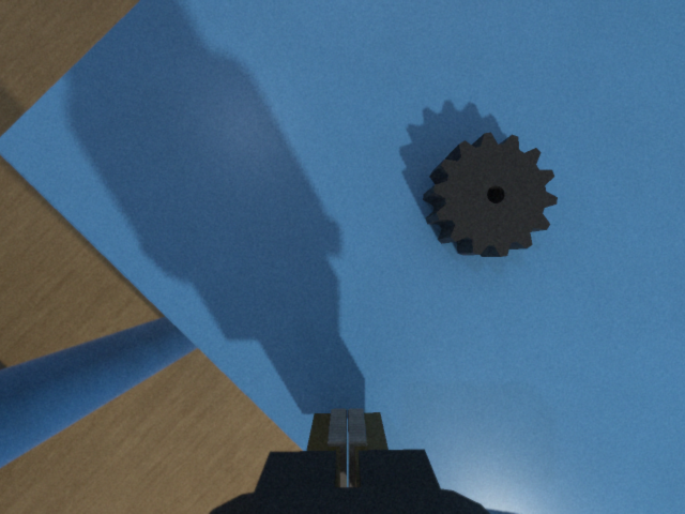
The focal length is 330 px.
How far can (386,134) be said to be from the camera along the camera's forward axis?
15.9 cm

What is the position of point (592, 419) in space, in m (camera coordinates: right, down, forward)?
(0.122, 0.079, 0.158)

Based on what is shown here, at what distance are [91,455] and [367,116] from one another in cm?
101.8

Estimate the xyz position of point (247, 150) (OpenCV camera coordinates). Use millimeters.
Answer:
(-46, -51, 160)

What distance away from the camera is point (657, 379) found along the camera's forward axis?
0.158 m

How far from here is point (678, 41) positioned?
15.8cm

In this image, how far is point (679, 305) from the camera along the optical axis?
15.8 centimetres

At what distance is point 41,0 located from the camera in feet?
2.592

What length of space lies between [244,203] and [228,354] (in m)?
0.073

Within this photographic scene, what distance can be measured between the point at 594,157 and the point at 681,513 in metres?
0.180

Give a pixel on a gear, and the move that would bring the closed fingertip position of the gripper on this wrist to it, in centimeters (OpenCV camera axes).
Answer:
(472, 203), offset (5.3, -10.1, -1.1)

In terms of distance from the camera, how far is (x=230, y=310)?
159 millimetres

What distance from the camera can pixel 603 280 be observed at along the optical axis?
6.22 inches

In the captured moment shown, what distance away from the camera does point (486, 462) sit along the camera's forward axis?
158 mm

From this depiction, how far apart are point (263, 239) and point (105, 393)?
0.423 metres
